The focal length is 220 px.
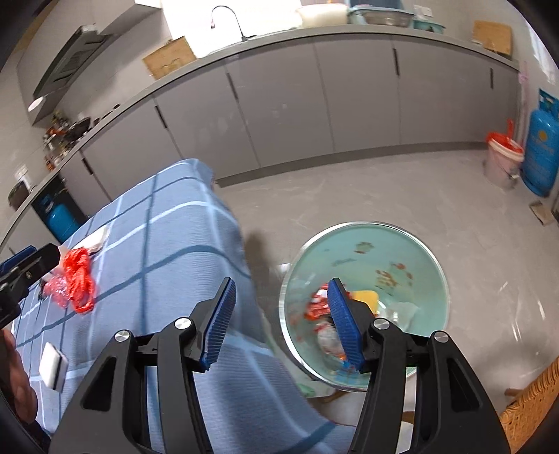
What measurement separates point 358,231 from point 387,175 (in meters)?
0.892

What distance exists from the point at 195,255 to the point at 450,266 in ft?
2.621

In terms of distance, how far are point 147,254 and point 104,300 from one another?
9.2 cm

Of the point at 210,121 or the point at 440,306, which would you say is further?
the point at 210,121

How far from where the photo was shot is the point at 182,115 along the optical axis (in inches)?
37.70

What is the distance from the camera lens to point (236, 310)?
0.605ft

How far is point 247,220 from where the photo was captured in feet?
3.437

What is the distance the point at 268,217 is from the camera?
1.021m

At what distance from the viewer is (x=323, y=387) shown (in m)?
0.234

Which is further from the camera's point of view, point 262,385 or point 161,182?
point 161,182

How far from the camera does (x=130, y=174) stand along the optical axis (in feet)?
3.919

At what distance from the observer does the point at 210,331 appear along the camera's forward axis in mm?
72

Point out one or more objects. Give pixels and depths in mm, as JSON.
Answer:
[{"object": "basin", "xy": [432, 260], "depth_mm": 230}]

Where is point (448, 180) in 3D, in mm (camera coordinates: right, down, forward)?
(907, -266, 879)

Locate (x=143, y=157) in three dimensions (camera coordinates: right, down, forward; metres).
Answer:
(-0.873, -0.457, 1.118)

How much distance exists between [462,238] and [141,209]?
1037 millimetres

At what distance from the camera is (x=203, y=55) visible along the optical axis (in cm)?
111.7

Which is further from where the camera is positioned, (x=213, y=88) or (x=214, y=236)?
(x=213, y=88)
